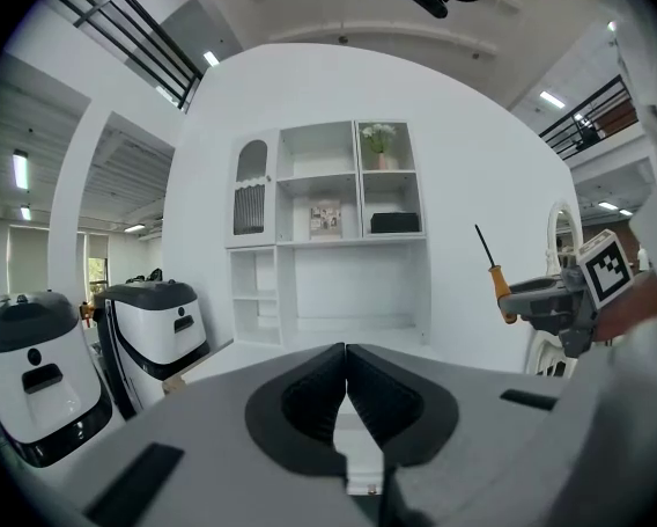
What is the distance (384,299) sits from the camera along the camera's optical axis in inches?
37.53

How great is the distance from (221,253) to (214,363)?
2.367 feet

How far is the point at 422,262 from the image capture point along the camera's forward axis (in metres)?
0.753

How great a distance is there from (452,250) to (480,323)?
517 millimetres

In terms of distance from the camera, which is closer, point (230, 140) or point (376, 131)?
point (376, 131)

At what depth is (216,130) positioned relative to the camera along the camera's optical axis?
1135 mm

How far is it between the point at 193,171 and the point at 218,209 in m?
0.513

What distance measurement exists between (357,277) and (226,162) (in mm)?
1254

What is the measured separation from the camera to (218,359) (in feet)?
2.170

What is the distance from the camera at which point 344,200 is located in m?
0.972

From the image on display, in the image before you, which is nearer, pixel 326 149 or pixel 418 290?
pixel 418 290

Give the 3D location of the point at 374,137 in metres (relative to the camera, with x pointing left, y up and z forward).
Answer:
(-0.216, 0.621, 0.725)

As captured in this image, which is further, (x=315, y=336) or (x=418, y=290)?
(x=315, y=336)

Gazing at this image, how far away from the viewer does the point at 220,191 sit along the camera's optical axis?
1107mm

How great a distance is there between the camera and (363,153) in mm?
787

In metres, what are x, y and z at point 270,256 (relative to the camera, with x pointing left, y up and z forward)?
(0.358, 0.042, 1.049)

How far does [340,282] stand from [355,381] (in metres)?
0.899

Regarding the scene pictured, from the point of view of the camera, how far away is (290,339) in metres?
0.883

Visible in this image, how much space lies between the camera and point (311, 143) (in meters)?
0.902

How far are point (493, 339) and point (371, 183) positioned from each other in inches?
50.10

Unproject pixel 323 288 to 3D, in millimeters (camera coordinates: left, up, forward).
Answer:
(31, -148, 1010)
